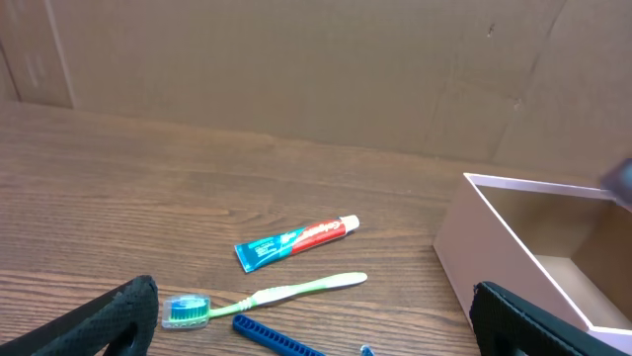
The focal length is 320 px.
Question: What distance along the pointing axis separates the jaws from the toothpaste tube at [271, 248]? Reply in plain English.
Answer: Along where the gripper points, the separation between its tips and the toothpaste tube at [271, 248] is 19.6 centimetres.

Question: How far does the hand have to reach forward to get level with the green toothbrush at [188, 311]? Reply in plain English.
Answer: Only counting the approach direction, the green toothbrush at [188, 311] is forward of the fingertip plane by 10.7 centimetres.

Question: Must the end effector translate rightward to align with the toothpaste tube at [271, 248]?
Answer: no

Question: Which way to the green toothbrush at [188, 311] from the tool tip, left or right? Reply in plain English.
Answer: The side of the gripper that the green toothbrush at [188, 311] is on is the left.

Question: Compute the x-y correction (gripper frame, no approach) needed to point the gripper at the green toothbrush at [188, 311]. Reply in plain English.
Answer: To line the gripper up with the green toothbrush at [188, 311] in its own frame, it should move 10.1 centimetres to the left and 13.0 centimetres down.

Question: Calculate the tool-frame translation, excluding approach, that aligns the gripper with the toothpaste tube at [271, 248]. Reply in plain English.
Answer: The sideways and vertical offset from the gripper's axis to the toothpaste tube at [271, 248] is 4.8 centimetres to the left and 13.9 centimetres down.

